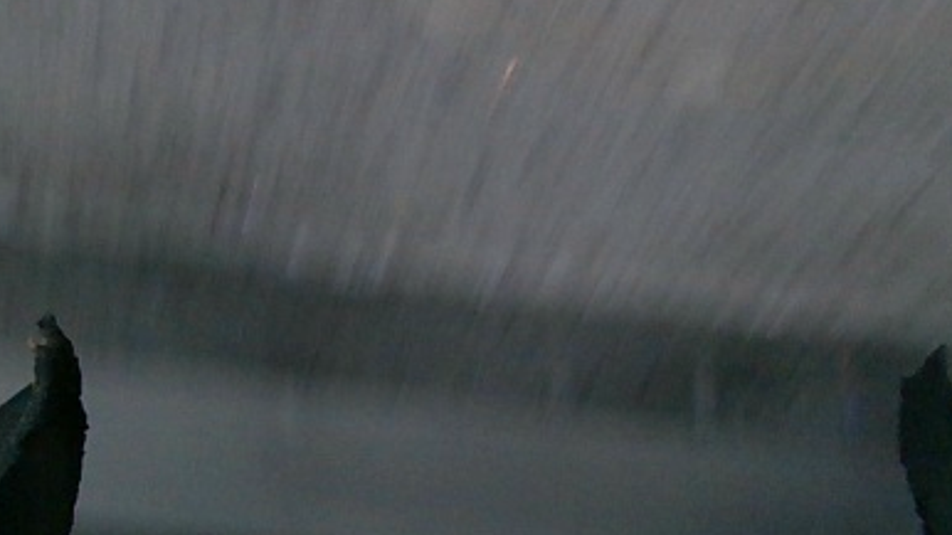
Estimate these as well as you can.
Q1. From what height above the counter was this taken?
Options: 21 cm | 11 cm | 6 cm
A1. 11 cm

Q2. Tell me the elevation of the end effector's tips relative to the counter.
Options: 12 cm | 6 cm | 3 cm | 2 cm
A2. 2 cm

